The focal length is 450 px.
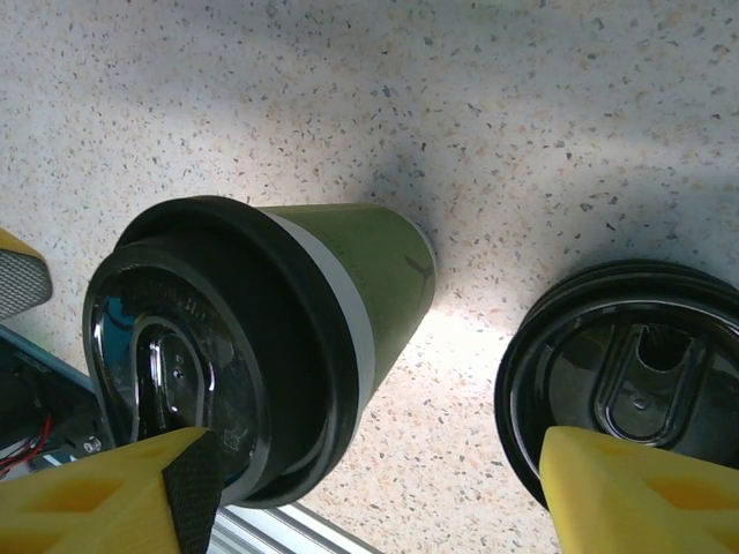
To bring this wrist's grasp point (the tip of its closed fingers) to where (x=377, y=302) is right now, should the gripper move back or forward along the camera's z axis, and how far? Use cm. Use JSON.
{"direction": "forward", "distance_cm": 3.8}

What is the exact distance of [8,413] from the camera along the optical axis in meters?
0.361

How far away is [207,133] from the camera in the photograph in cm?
24.9

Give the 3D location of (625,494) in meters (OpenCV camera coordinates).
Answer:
(0.036, 0.030, 0.063)

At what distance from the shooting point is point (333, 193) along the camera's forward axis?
0.737 feet

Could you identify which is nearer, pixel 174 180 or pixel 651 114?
pixel 651 114

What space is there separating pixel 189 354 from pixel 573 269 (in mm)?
149

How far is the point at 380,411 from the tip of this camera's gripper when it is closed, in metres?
0.158

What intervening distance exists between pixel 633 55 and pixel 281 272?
148mm

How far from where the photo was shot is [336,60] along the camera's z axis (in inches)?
8.08

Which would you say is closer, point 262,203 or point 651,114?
point 651,114

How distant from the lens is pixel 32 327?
386 mm

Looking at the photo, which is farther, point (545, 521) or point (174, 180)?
point (174, 180)

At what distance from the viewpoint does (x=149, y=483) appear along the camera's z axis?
67 millimetres

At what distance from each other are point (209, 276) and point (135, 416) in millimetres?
57

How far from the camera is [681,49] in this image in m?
0.152

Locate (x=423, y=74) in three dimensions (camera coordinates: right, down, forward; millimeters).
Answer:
(22, -88, 191)

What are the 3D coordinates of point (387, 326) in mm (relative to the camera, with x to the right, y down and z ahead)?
(5, 13, 136)

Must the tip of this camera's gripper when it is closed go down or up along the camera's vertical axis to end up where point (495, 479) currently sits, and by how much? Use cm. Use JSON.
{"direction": "down", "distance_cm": 6.5}

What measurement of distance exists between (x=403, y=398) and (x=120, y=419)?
141 millimetres

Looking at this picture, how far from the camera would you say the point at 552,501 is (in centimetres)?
8.8

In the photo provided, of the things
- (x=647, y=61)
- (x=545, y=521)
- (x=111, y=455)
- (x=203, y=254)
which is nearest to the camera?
(x=111, y=455)

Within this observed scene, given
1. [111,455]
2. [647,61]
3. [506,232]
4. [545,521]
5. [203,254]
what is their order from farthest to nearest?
[545,521] → [506,232] → [647,61] → [203,254] → [111,455]

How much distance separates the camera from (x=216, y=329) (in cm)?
10.2

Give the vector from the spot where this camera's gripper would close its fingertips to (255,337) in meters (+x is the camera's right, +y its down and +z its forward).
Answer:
(-0.026, -0.023, 0.002)

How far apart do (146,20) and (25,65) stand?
0.120 metres

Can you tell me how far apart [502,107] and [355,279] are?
10.7cm
